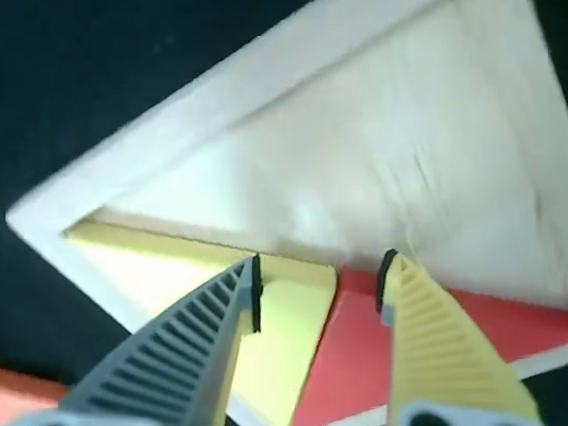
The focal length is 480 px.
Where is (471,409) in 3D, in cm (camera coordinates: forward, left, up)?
(7.7, -3.0, -3.1)

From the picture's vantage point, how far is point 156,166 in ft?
0.384

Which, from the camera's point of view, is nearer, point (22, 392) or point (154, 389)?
point (154, 389)

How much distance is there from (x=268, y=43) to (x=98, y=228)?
67 millimetres

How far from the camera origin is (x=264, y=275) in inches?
5.18

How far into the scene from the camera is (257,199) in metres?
0.123

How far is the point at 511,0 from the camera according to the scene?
9.4 cm

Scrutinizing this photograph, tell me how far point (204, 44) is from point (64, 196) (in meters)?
0.054

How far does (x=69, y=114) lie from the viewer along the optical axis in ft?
0.359

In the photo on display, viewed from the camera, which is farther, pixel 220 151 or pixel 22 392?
pixel 22 392

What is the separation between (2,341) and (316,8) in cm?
13.7

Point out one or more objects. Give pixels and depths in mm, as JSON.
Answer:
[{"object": "red triangle", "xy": [348, 364], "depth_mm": 151}, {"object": "square wooden tray", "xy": [272, 91], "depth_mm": 105}, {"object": "yellow triangle", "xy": [272, 349], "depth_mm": 148}]

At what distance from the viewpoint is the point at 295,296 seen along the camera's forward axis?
13.4 cm

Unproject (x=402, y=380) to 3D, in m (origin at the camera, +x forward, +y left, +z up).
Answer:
(0.087, -0.021, -0.030)

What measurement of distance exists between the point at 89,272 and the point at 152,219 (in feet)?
0.083

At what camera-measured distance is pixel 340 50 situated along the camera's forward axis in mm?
100

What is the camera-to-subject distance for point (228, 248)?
132 mm

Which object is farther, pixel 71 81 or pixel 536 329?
pixel 536 329
